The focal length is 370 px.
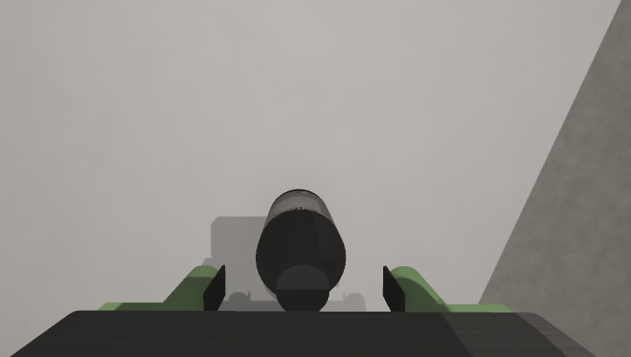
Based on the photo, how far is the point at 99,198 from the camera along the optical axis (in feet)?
1.221

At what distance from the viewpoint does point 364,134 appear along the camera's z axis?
0.381m

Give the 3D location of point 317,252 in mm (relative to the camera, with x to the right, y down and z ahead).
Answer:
(1, 46, 229)

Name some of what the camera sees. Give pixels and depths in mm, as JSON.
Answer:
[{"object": "bottle", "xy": [300, 245], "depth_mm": 230}]

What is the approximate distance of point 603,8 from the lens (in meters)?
0.381

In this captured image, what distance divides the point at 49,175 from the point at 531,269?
1480 mm

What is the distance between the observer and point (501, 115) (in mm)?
387

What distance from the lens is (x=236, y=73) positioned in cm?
36.7

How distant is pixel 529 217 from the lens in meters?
1.338

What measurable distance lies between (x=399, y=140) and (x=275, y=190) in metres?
0.138

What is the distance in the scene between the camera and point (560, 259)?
136.2 cm

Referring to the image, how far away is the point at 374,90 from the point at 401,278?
274mm

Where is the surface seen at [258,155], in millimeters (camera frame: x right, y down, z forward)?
(-59, -23, 377)

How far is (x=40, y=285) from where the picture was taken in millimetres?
378

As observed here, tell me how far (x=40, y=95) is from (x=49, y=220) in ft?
0.417

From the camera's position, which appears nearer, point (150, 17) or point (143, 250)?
point (150, 17)
